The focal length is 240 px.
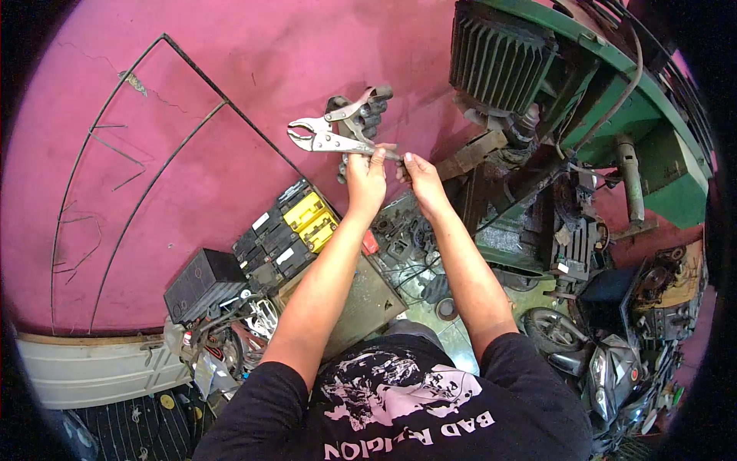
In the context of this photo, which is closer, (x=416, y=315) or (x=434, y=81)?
(x=434, y=81)

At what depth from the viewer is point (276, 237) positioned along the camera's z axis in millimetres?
695

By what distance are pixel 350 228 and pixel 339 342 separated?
503mm

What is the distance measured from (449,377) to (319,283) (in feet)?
0.811

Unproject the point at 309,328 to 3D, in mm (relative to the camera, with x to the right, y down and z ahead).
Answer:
(-80, 149, 336)

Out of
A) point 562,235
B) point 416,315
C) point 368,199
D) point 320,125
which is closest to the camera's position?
point 320,125

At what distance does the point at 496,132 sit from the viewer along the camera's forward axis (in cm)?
103.0

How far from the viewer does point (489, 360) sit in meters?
0.286

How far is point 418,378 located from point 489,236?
0.755 metres

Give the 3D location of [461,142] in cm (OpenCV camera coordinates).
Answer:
(63.2, -57.1, 134.6)

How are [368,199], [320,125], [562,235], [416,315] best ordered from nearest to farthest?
[320,125], [368,199], [562,235], [416,315]

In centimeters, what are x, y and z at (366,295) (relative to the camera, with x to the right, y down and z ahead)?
(1.3, 20.0, 72.0)

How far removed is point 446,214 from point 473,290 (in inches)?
5.58

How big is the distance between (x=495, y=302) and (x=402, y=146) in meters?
0.788

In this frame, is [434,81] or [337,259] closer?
[337,259]

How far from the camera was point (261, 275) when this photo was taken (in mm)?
665

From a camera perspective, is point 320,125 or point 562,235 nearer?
point 320,125

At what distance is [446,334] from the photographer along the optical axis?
4.261ft

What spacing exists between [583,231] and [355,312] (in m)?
0.979

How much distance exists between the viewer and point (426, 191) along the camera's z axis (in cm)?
40.7

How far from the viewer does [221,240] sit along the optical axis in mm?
693

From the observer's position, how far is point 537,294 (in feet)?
4.119

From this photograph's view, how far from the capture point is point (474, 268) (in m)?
0.375
